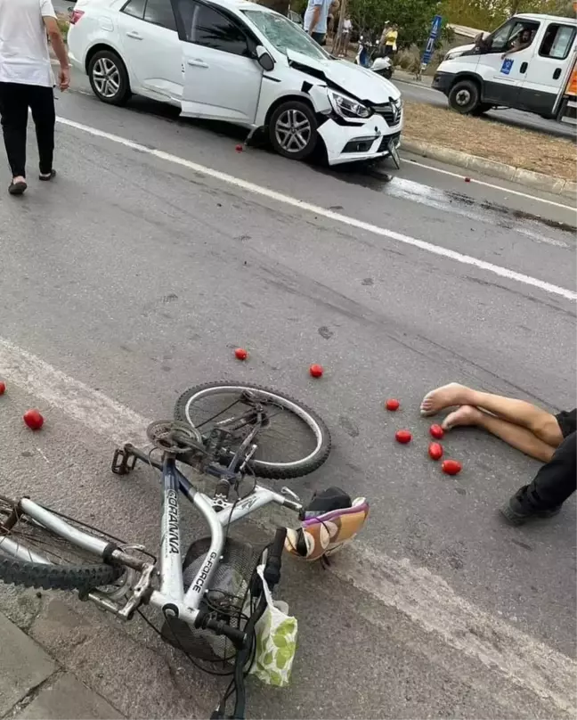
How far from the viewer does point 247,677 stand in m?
2.23

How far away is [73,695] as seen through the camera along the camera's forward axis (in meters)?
2.06

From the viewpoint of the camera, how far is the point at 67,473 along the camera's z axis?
2.96 metres

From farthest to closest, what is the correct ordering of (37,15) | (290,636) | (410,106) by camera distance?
(410,106)
(37,15)
(290,636)

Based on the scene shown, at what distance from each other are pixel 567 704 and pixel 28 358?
10.4 ft

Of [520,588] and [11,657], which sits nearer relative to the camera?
[11,657]

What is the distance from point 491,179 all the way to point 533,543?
8.37 m

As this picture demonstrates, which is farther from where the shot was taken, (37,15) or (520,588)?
(37,15)

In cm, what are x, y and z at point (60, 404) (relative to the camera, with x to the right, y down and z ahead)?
(-122, 24, 342)

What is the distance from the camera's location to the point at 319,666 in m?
2.31

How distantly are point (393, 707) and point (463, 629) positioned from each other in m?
0.49

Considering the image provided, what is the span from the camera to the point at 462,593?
8.91 feet

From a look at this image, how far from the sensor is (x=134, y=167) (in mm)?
7324

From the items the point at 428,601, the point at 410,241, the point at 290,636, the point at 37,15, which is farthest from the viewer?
the point at 410,241

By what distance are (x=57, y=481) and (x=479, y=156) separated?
383 inches

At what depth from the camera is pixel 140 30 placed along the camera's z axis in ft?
30.5

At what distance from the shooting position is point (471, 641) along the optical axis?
2.52 meters

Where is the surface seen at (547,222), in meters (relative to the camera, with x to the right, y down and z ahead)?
(3.36, -1.79, 8.27)

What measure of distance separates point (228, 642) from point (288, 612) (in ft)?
1.44

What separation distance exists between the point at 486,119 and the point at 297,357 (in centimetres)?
1383

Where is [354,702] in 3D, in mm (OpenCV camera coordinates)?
(232, 1195, 2225)

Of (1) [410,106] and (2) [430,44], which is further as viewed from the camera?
(2) [430,44]

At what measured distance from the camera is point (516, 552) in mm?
2998
